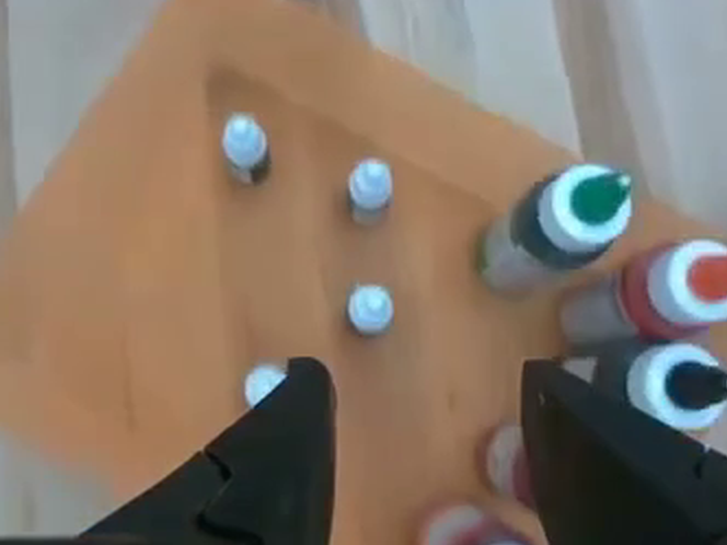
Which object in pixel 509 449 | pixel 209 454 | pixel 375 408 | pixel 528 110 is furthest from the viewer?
pixel 528 110

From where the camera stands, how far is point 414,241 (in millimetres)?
323

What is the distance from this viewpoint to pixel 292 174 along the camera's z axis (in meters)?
0.323

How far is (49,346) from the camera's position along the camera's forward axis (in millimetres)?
303

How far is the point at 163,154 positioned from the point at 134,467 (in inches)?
5.40

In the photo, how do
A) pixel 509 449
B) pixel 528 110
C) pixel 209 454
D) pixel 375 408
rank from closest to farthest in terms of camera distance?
pixel 209 454, pixel 509 449, pixel 375 408, pixel 528 110

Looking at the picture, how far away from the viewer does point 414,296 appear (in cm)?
31.9

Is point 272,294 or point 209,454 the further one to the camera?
point 272,294

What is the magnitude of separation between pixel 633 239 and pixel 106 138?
247 mm

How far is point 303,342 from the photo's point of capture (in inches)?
12.26

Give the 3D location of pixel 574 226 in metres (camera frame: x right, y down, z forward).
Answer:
(0.068, -0.015, 0.229)

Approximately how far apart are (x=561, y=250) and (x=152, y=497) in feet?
0.645

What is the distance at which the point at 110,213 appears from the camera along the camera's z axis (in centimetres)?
31.4

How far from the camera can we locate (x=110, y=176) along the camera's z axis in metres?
0.317

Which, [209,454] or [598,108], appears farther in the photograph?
[598,108]

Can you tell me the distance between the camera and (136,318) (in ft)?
1.008

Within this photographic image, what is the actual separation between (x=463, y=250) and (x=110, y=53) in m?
0.186

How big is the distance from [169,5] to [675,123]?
0.817ft

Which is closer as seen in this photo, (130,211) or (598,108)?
(130,211)

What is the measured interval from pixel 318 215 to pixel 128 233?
8.5 centimetres

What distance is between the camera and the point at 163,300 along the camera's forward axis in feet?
1.015

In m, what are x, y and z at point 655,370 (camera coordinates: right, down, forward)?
(0.093, 0.031, 0.226)

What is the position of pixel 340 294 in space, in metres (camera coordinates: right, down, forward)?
(-0.010, 0.010, 0.316)
